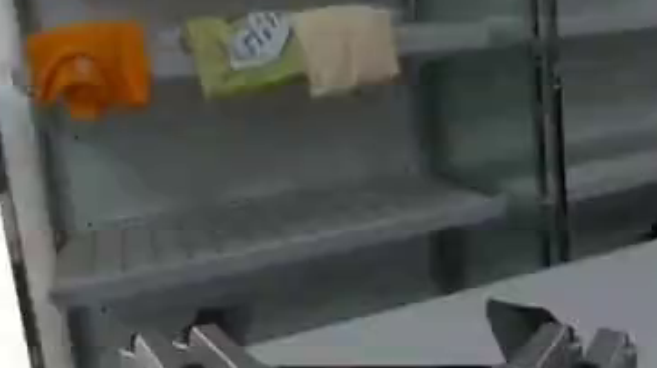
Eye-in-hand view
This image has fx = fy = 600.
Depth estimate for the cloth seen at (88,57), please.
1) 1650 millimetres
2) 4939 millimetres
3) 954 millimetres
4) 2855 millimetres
3

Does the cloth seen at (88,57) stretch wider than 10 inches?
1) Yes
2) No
2

